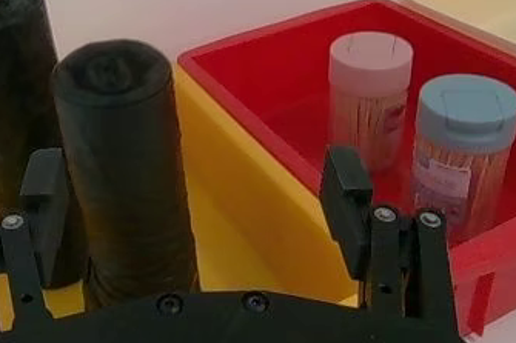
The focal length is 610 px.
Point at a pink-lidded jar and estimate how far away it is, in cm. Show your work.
Pixel: (371, 102)
Opposite edges: (330, 98), (405, 107)
Size in the image = sqrt((405 - 330)^2 + (107 - 98)^2) = 76 px
True size ≈ 4.8 cm
Depth = focal length * true size / size in the image = 610 * 4.8 / 76 = 38.5 cm
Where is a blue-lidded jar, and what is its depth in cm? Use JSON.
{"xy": [465, 146], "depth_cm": 32.0}
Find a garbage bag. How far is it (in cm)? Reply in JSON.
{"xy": [123, 157], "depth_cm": 21.9}
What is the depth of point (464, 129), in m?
0.316
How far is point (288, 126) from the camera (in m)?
0.469
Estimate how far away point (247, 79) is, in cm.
45.2
